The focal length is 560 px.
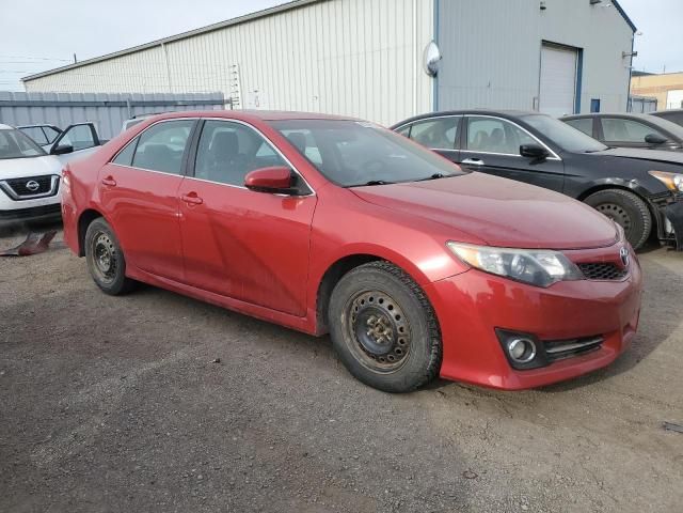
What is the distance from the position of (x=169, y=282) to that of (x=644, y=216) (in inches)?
183

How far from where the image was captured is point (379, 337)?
3.06 metres

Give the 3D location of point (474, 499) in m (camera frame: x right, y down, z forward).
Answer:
(0.53, 0.97, 2.26)

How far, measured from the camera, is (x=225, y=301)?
3834mm

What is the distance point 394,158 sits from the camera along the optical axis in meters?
3.93

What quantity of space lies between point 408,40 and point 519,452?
12.5 metres

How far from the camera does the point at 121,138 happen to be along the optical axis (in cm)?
476

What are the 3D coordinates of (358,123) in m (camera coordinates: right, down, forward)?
(0.13, -1.02, 4.31)

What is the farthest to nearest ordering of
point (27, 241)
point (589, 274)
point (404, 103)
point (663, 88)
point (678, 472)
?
point (663, 88) → point (404, 103) → point (27, 241) → point (589, 274) → point (678, 472)

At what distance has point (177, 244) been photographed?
4055 millimetres

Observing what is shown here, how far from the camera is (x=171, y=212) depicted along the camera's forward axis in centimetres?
403

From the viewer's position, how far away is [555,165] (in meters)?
6.08

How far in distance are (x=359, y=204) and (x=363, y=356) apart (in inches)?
33.3

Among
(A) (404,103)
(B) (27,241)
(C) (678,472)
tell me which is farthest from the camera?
(A) (404,103)

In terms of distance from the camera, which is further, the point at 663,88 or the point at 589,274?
the point at 663,88

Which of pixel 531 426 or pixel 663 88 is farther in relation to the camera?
pixel 663 88

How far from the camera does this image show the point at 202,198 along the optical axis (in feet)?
12.6

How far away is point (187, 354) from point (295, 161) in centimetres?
144

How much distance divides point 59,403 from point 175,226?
4.71 ft

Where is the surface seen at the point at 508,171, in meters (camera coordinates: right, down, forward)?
(1.87, -0.95, 6.33)

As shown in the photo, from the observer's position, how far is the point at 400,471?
2.44 metres

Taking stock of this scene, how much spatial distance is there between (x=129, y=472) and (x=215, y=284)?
1.61 m

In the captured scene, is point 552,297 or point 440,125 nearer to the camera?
point 552,297
